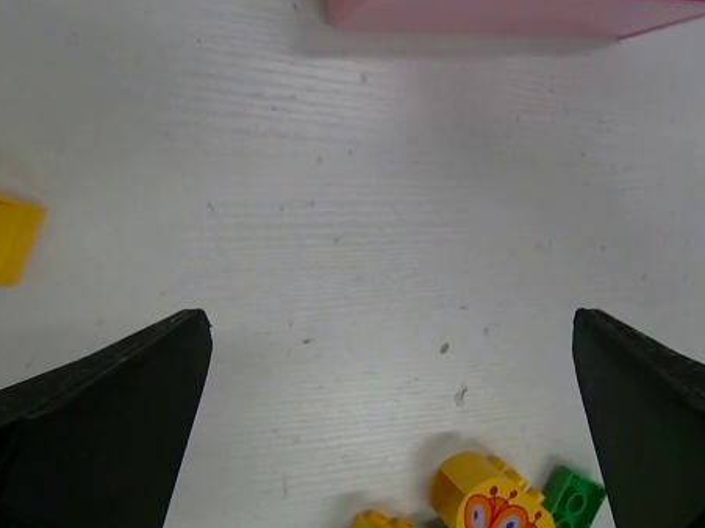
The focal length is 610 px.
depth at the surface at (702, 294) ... 35 centimetres
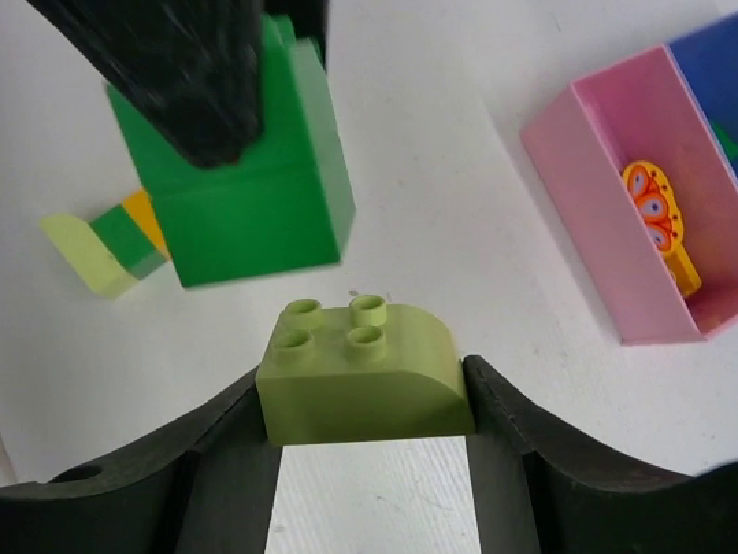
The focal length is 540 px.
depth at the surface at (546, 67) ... 39 centimetres
